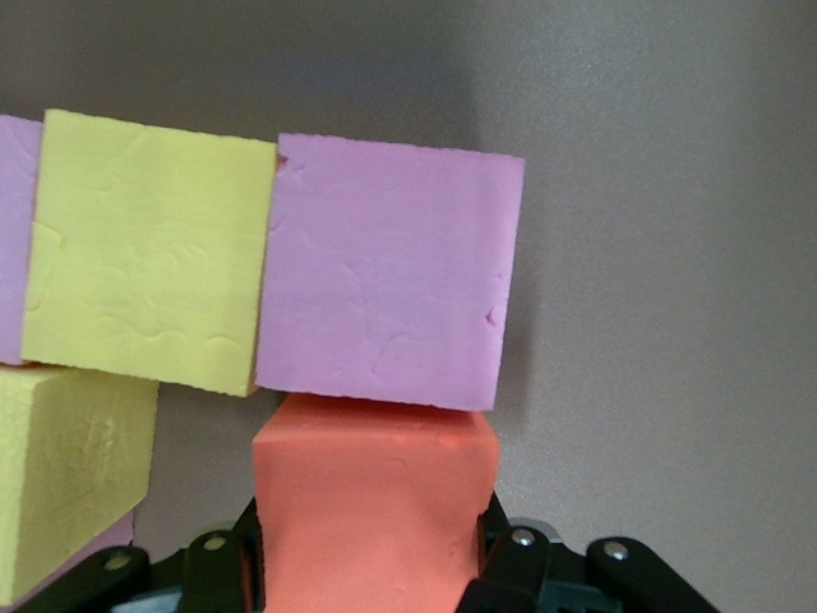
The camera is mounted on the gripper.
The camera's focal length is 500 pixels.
Q: Sweeping the yellow block seen at x=147, y=256 farther from the pink block seen at x=389, y=273: fingers go on which side of the yellow block seen at x=147, y=256, right or left, in the camera view?
A: right
Q: In a photo editor, should I drag the yellow block seen at x=147, y=256 left or right to bring it horizontally closer to the pink block seen at x=389, y=273?
A: right
